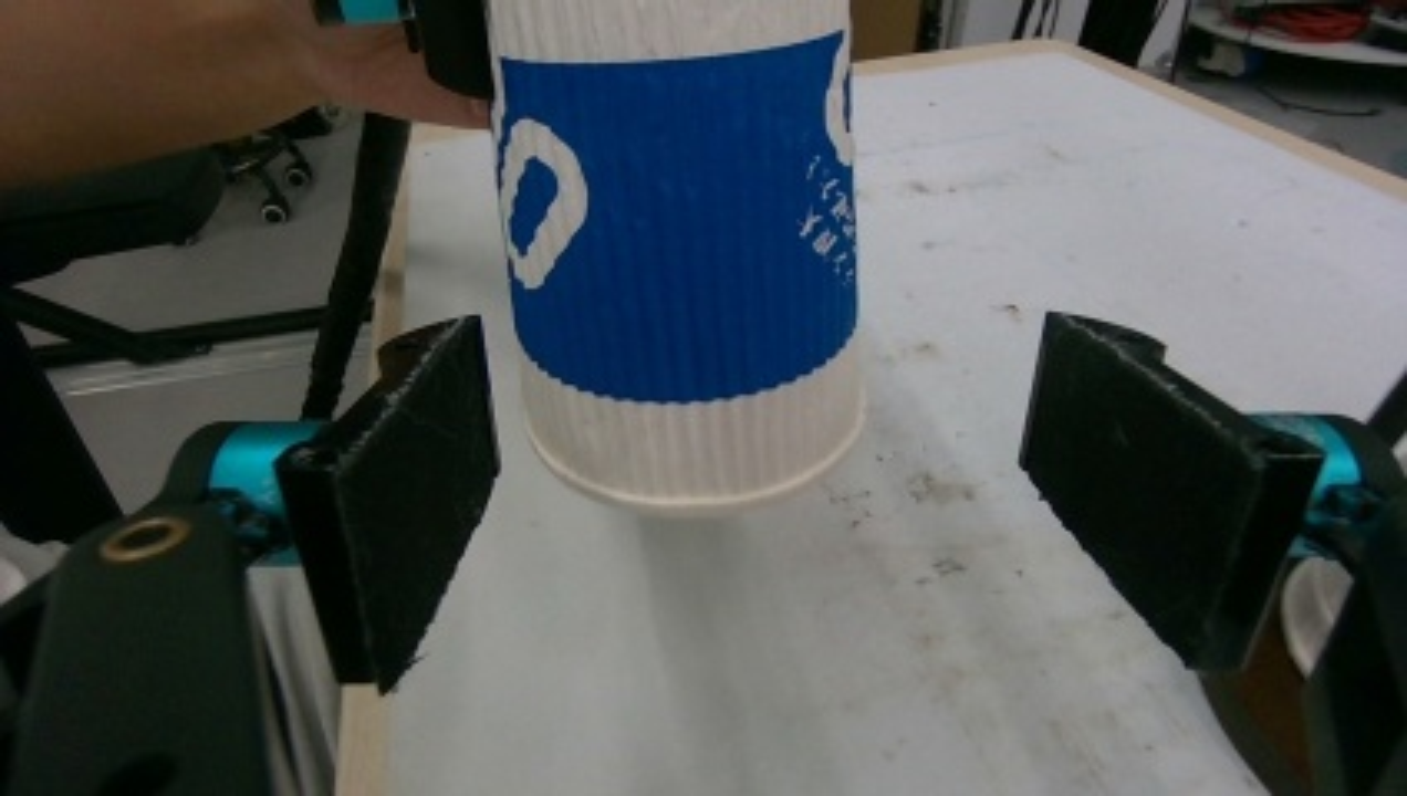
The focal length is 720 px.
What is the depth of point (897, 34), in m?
1.858
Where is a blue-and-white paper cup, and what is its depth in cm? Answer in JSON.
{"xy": [671, 114], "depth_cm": 9.9}
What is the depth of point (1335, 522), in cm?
7.2
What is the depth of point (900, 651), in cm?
19.5
